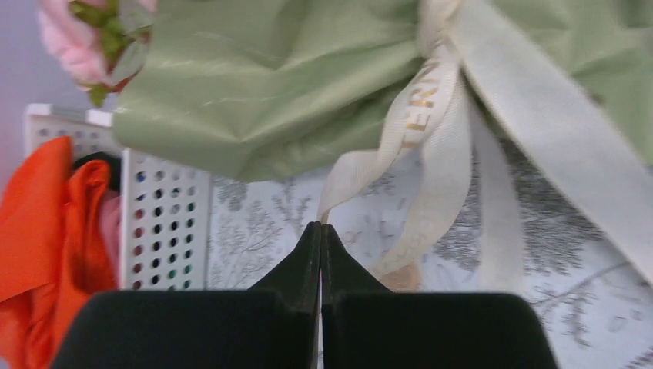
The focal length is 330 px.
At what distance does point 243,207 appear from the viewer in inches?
11.56

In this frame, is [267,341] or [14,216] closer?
[267,341]

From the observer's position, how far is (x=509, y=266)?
18.1cm

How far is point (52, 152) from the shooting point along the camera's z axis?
32.2cm

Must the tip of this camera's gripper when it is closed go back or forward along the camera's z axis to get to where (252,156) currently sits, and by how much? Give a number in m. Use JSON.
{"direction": "forward", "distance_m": 0.036}

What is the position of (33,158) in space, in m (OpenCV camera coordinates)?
(-0.295, -0.030, 0.328)

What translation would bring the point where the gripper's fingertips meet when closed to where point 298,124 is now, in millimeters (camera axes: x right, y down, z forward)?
(-13, -50, 15)

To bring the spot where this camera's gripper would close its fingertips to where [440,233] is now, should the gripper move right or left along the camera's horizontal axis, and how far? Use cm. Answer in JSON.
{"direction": "right", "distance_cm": 5.6}

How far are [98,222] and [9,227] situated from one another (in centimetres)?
8.1

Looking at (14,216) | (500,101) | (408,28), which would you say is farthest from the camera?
(14,216)

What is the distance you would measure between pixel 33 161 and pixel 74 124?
0.05 metres

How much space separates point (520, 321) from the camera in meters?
0.03

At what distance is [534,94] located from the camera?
0.11m

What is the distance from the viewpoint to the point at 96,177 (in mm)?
274

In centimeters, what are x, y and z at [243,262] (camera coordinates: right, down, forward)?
(-7.6, 6.7, 29.8)

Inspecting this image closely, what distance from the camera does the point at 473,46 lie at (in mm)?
115

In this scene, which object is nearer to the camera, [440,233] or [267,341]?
[267,341]

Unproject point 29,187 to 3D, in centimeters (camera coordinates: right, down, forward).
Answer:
(-27.5, -0.1, 30.2)

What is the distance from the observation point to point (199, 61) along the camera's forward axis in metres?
0.15

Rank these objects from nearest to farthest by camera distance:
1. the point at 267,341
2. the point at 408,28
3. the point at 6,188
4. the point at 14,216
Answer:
1. the point at 267,341
2. the point at 408,28
3. the point at 14,216
4. the point at 6,188

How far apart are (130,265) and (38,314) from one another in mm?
95

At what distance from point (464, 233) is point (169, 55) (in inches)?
7.13

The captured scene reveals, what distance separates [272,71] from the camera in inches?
6.26

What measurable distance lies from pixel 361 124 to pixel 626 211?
11.5 cm

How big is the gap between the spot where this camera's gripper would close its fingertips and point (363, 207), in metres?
0.08

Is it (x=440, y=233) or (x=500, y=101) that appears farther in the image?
(x=440, y=233)

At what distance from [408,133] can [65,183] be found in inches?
12.82
